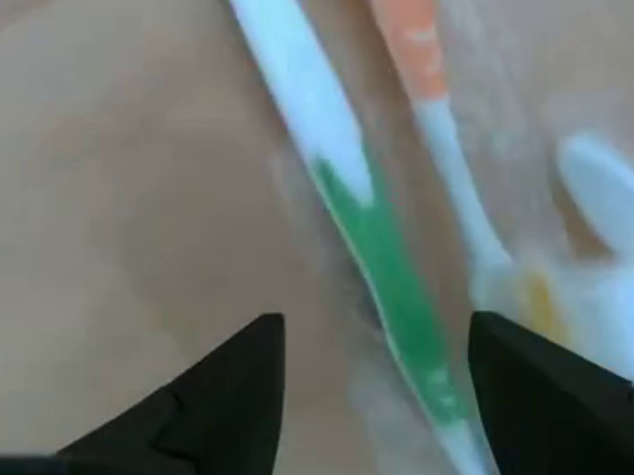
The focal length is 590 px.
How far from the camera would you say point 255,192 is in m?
0.12

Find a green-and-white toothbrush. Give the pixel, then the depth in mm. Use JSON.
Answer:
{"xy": [320, 170], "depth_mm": 121}

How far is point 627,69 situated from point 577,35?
1.5 cm

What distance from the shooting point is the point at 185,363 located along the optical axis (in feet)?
0.39

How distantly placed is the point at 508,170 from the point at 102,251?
0.289 feet

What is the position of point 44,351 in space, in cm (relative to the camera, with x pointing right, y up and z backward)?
(-5.3, -2.2, -11.3)

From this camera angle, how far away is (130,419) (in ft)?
0.22

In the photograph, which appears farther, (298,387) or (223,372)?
(298,387)

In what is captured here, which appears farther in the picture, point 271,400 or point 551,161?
point 551,161

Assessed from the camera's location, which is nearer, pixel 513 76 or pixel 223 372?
pixel 223 372

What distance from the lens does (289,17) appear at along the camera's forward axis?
11.9 centimetres

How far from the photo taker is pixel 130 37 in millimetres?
114

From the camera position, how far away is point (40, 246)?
11.2 centimetres

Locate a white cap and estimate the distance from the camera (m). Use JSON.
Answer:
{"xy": [607, 313], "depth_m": 0.134}

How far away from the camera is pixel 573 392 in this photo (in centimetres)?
7.1

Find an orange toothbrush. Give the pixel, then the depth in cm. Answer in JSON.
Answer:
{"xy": [410, 33], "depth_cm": 12.5}

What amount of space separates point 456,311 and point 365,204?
0.102ft

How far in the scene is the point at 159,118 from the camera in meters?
0.12

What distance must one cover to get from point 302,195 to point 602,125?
2.86 inches

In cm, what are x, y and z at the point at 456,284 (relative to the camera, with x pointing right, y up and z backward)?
(3.1, -1.0, -12.8)
